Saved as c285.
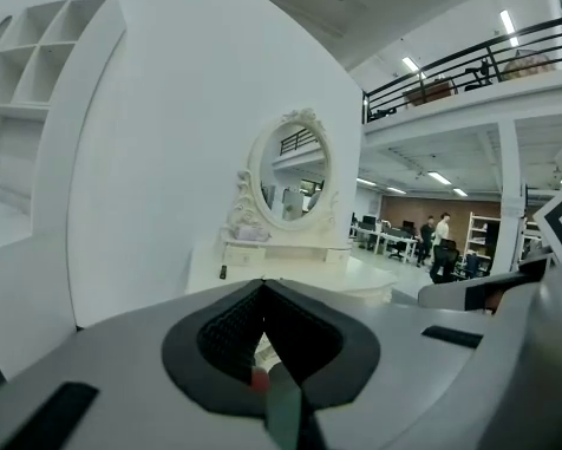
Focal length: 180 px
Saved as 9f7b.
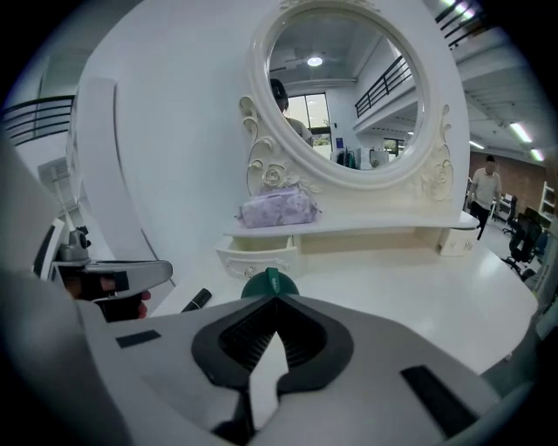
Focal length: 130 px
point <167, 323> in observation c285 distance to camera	2.5 inches
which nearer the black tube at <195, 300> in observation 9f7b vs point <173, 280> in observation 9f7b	the black tube at <195, 300> in observation 9f7b
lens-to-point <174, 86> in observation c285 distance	24.4 inches
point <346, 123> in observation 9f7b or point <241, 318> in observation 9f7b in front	point <241, 318> in observation 9f7b
